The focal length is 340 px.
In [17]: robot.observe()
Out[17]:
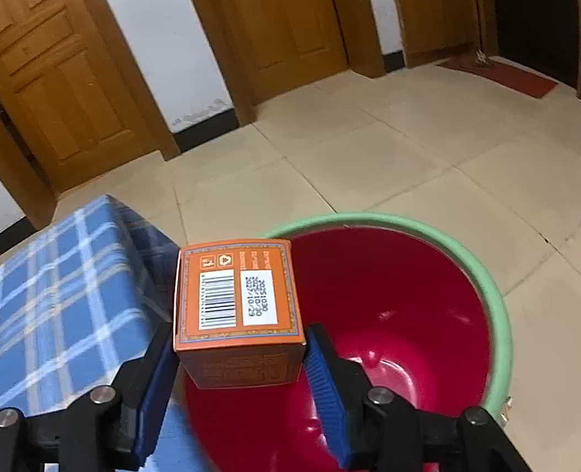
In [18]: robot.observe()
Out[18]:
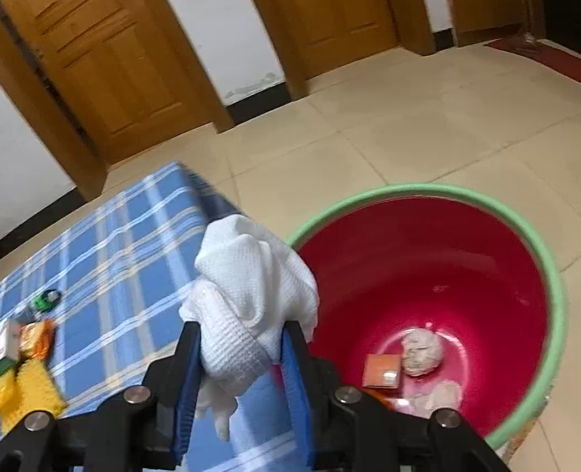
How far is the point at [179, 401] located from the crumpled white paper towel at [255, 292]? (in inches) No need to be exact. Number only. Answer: 2
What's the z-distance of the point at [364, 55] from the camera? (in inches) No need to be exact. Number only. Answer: 76
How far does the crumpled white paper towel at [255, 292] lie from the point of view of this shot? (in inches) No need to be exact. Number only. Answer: 4
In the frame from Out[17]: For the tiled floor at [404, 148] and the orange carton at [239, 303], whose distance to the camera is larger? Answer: tiled floor
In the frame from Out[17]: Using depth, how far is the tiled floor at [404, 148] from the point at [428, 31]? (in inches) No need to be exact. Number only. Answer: 48
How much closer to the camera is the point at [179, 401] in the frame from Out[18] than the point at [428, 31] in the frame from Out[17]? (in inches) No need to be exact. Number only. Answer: 69
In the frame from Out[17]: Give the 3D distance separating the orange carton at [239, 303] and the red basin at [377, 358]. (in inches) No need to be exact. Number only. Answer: 14
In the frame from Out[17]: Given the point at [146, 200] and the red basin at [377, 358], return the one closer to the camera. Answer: red basin at [377, 358]
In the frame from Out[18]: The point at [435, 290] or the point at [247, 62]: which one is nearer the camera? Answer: point at [435, 290]
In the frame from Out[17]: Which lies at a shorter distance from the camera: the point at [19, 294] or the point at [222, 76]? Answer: point at [19, 294]
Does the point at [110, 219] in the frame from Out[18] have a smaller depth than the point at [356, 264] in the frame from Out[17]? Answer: no
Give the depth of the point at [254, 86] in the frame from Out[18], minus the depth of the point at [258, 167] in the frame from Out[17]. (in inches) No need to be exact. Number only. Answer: 9
